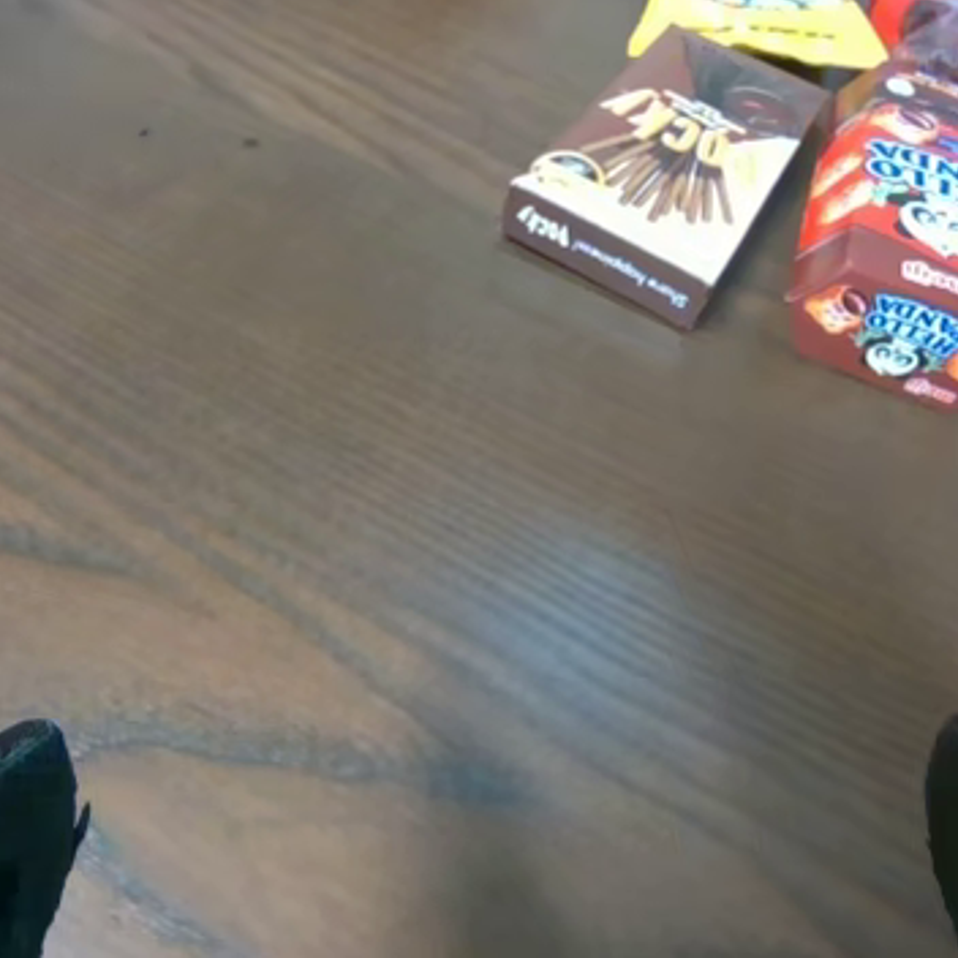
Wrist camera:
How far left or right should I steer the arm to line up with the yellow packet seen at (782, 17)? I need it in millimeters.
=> My estimate is 128 mm right.
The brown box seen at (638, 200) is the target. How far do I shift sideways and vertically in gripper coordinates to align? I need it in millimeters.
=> The gripper should go 49 mm right and 29 mm up.
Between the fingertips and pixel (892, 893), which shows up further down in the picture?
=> Pixel (892, 893) is further down in the picture.
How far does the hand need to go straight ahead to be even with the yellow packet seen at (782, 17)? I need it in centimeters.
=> About 36.6 cm along the axis.
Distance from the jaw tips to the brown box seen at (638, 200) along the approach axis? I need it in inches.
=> Approx. 9.1 in.
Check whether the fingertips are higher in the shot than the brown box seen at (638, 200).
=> No.
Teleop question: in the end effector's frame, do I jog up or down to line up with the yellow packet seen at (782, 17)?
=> It's up in the gripper's frame.
